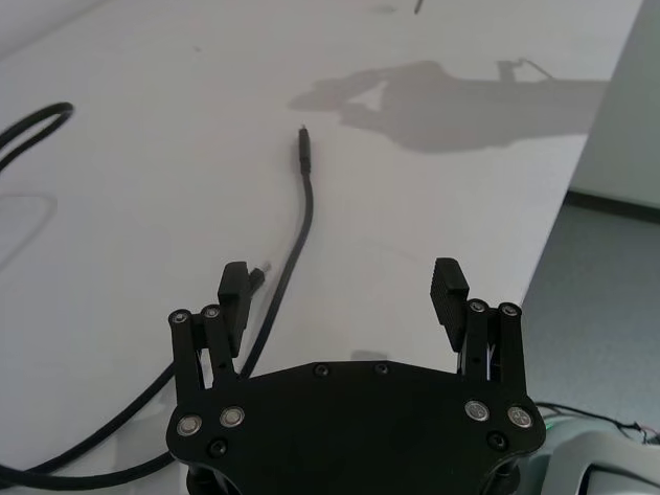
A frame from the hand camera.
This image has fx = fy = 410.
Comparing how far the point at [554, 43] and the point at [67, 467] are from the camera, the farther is the point at [554, 43].
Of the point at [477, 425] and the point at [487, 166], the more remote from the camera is the point at [487, 166].
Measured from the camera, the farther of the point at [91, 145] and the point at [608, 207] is the point at [608, 207].
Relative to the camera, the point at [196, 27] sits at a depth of 41 centimetres.
